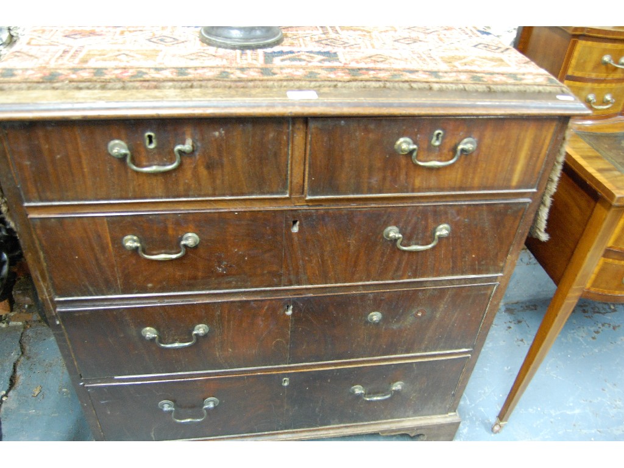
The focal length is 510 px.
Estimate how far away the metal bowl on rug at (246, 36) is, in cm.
99.1
